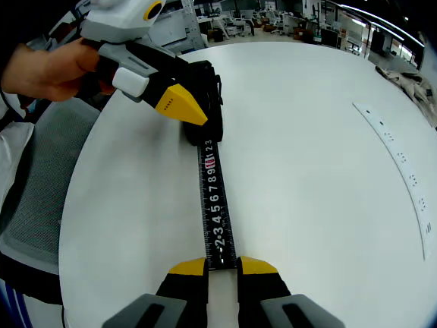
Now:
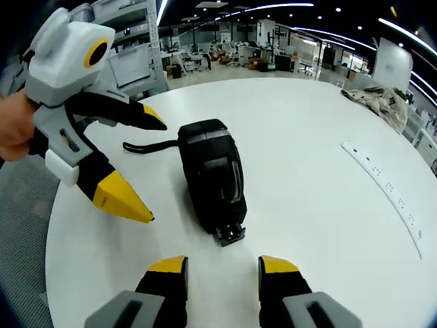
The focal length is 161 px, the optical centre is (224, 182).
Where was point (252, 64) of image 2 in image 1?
[297, 35]
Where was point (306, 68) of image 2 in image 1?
[354, 47]
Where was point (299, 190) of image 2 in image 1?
[289, 126]
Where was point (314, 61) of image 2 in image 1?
[363, 42]
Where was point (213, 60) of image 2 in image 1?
[257, 26]
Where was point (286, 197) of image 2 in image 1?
[274, 129]
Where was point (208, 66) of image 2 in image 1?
[251, 32]
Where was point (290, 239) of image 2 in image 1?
[266, 162]
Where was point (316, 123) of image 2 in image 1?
[333, 82]
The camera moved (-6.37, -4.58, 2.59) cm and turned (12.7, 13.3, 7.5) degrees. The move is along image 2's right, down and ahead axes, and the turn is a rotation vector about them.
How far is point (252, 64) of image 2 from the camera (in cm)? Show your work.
In image 1: (297, 35)
Lens distortion: too large to triangulate
Depth by eye ~ 358.8 cm
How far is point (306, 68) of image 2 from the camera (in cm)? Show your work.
In image 1: (354, 47)
Lens distortion: too large to triangulate
Depth by eye ~ 389.4 cm
